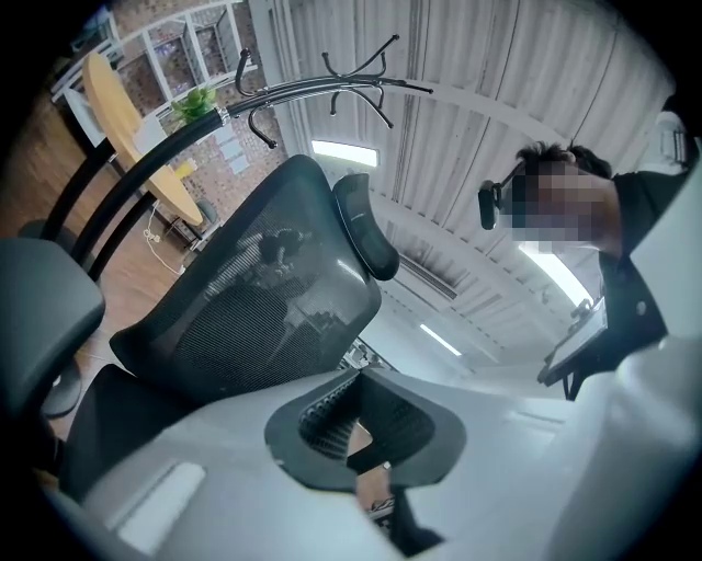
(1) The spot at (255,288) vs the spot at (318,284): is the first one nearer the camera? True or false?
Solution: True.
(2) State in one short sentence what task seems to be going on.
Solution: A person wearing a head-mounted device seems to be holding or moving the camera rig near an office chair, but no specific task is clear.
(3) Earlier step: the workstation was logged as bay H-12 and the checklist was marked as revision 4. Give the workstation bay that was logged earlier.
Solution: bay H-12
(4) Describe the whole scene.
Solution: A tilted fisheye view shows an indoor room with a ribbed white ceiling, bright strip lights and a wooden floor. A black mesh office chair is in the middle, with a black coat stand, a round wooden table and a green plant behind it. A person in dark clothes with a head-mounted device is on the right, and pale surfaces with a dark piece fill the foreground.
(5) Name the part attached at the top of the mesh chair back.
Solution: a black headrest
